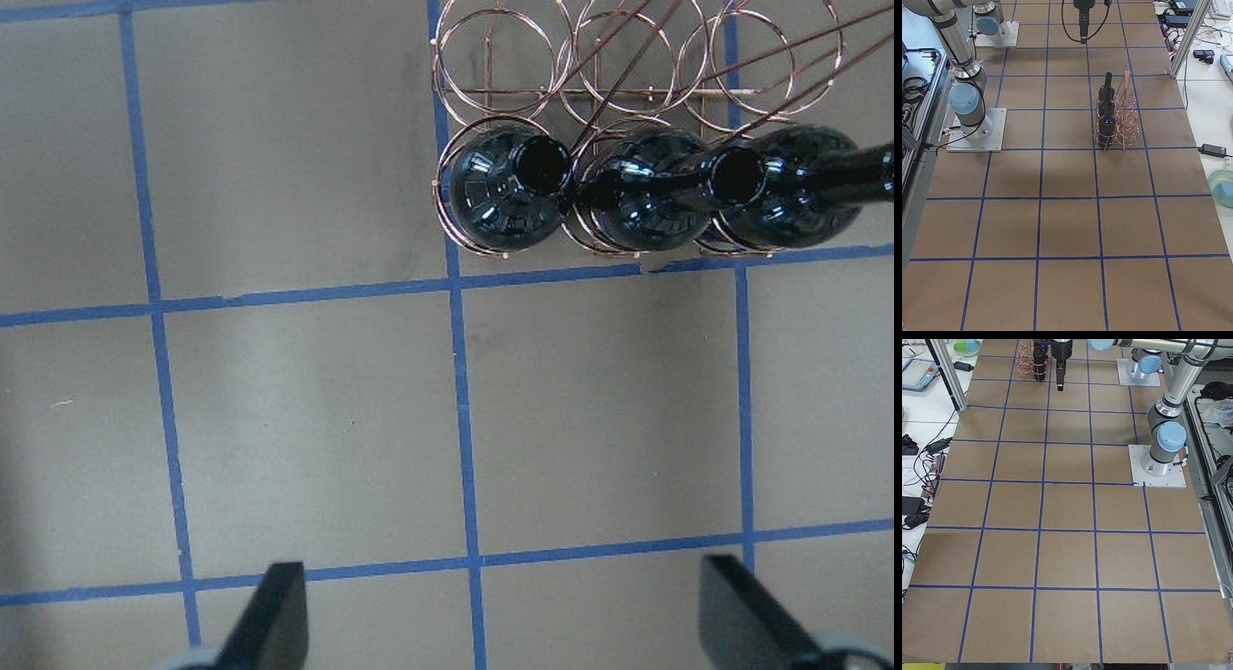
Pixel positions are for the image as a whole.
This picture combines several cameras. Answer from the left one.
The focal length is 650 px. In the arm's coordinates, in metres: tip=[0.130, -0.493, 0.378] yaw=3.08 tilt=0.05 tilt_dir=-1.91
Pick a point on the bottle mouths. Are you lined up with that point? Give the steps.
Bottle mouths: pixel (538, 166)
Where the gripper would land: (459, 386)
Offset right in the image ≈ 0.037 m
Offset up in the image ≈ 0.138 m
Image right, in the arm's axes = (cos(yaw), sin(yaw)) = (cos(3.08), sin(3.08)) = (-0.998, 0.062)
Image up, in the arm's axes = (-sin(yaw), cos(yaw)) = (-0.062, -0.998)
Move = offset right × image right + offset up × image up = 0.037 × (-0.998, 0.062) + 0.138 × (-0.062, -0.998) = (-0.045, -0.135) m
Goal = tip + move = (0.130, -0.493) + (-0.045, -0.135) = (0.085, -0.628) m
Distance to move = √((-0.045)² + (-0.135)²) = 0.142 m
Lined up (within 0.02 m)? 0.142 ≥ 0.02, so no
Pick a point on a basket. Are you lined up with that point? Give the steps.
Basket: pixel (489, 58)
Where the gripper would land: (459, 386)
Offset right in the image ≈ 0.026 m
Offset up in the image ≈ 0.263 m
Image right, in the arm's axes = (cos(yaw), sin(yaw)) = (cos(3.08), sin(3.08)) = (-0.998, 0.062)
Image up, in the arm's axes = (-sin(yaw), cos(yaw)) = (-0.062, -0.998)
Move = offset right × image right + offset up × image up = 0.026 × (-0.998, 0.062) + 0.263 × (-0.062, -0.998) = (-0.042, -0.261) m
Goal = tip + move = (0.130, -0.493) + (-0.042, -0.261) = (0.088, -0.754) m
Distance to move = √((-0.042)² + (-0.261)²) = 0.264 m
Lined up (within 0.02 m)? 0.264 ≥ 0.02, so no
